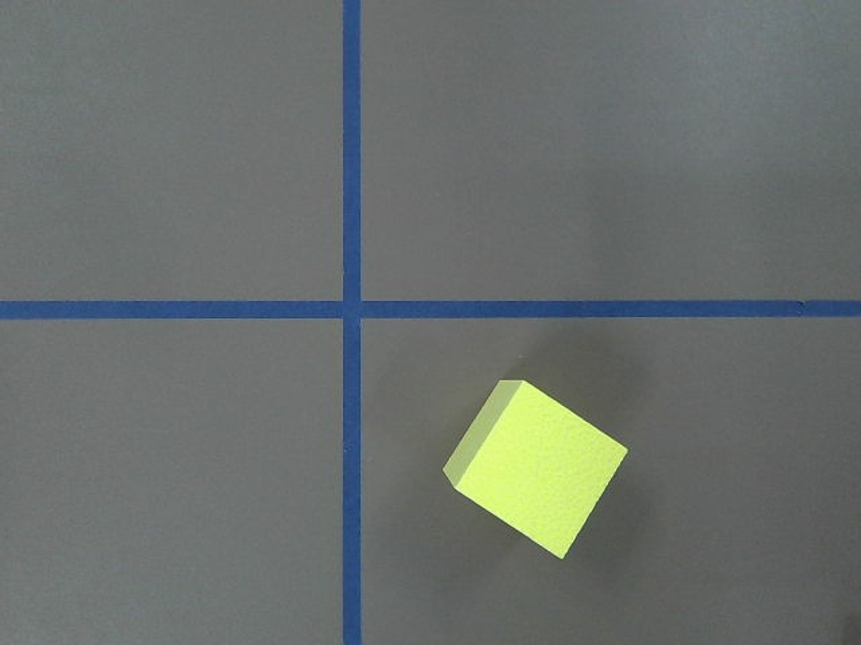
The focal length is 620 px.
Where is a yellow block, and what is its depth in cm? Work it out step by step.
Position in the image: (530, 462)
Endpoints: (499, 518), (570, 410)
Size in the image = √((570 − 499)² + (518 − 410)²) = 129 px
True size ≈ 6.0 cm
Distance from the camera = focal length × true size ÷ size in the image = 620 × 6.0 ÷ 129 = 28.8 cm
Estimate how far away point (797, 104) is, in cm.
37.7
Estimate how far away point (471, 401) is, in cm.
35.4
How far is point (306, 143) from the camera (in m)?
0.354
